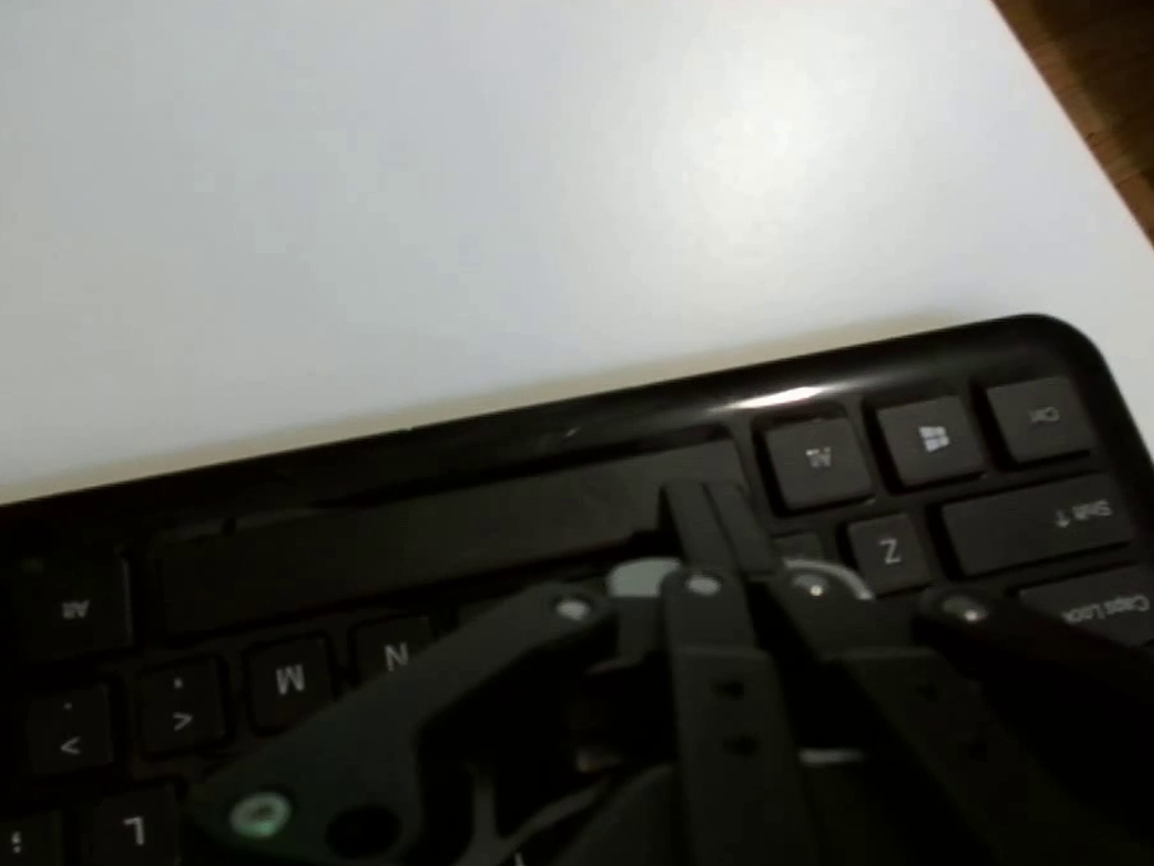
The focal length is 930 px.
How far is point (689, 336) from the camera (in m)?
0.206
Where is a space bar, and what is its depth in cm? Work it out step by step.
Position in the image: (285, 569)
Edges: (442, 492), (458, 576)
Size in pixels = √((458 - 442)² + (576 - 492)²) = 86 px
Actual size ≈ 1.6 cm
Depth = focal length × actual size / size in pixels = 930 × 1.6 / 86 = 17.3 cm
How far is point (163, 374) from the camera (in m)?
0.196
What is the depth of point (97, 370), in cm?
19.6
